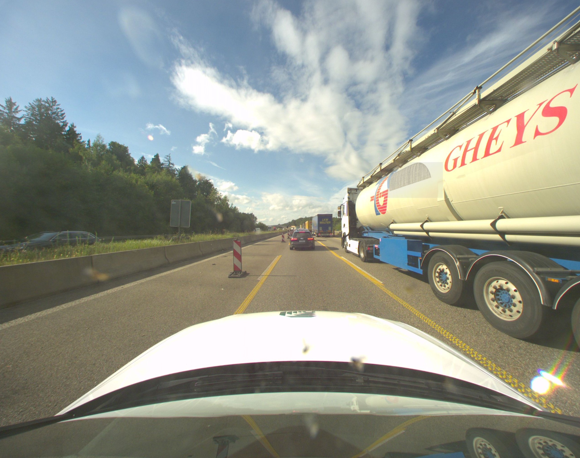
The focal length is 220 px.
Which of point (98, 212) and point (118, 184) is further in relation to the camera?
point (118, 184)

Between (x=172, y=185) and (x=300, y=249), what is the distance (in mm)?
41450

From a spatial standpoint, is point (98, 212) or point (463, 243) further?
point (98, 212)

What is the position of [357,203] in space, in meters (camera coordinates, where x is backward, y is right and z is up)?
(-10.69, 3.35, 1.22)

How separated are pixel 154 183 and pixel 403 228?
164ft

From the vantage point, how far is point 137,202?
37.2 metres

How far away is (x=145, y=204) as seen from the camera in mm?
39541

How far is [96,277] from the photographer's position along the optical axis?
21.9 feet

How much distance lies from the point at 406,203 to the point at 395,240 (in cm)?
124

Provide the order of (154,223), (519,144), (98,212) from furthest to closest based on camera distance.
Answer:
(154,223)
(98,212)
(519,144)

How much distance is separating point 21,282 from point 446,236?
30.8 ft

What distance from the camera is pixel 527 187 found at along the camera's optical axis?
9.05ft

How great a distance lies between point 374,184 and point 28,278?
1046 centimetres

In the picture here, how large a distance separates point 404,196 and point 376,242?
3903 mm

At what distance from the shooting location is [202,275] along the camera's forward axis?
24.1 ft

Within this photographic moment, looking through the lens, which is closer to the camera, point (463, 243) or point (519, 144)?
point (519, 144)

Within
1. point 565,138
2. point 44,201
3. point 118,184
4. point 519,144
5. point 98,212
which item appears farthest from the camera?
point 118,184

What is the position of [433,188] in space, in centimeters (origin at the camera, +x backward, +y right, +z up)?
(-457, 305, 84)

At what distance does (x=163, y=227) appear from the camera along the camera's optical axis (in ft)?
151

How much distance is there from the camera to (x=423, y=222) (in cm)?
522

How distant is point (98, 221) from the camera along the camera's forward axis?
3058cm

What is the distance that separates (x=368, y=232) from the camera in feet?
35.5

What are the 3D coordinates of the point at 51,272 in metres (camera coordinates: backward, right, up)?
(-5.64, -5.97, -1.07)
